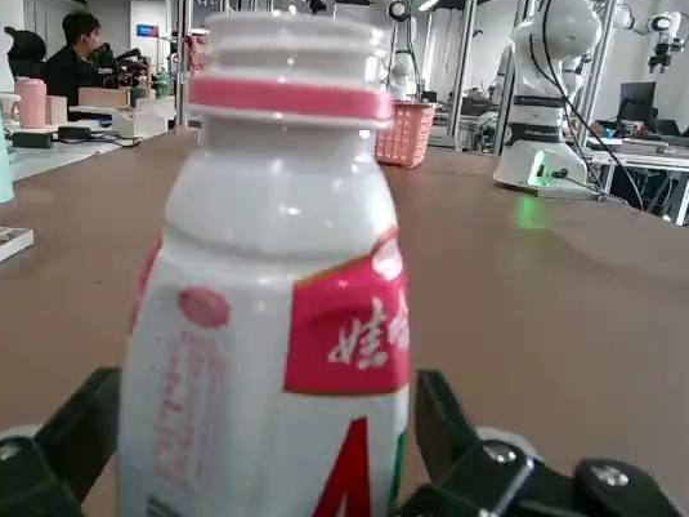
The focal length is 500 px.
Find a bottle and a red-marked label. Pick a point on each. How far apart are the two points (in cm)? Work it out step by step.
Bottle: pixel (264, 401), depth ≈ 8.4 cm
Red-marked label: pixel (350, 313), depth ≈ 8.6 cm
Offset in the image plane ≈ 2.1 cm
Depth offset = 8.6 - 8.4 = 0.2 cm
Straight-line distance = √(offset in the image plane² + depth offset²) = √(2.1² + 0.2²) = 2.1 cm
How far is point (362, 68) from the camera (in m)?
0.091
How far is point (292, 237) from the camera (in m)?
0.085
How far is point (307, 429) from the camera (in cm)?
8.6
